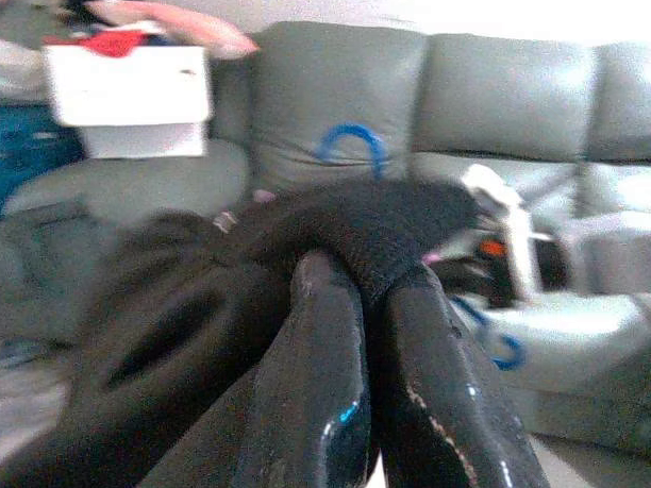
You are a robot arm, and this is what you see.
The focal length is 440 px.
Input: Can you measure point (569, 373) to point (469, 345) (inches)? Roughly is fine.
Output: My estimate is 40 in.
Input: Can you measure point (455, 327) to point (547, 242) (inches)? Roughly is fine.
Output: My estimate is 13 in.
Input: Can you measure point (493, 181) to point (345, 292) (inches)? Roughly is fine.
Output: My estimate is 13 in.
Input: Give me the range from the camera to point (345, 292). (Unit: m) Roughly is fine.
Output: Point (345, 292) sits about 0.07 m away.
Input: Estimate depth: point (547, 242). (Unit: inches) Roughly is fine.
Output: About 14 in from the camera.
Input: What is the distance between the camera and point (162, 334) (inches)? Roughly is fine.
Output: Estimated at 4 in.
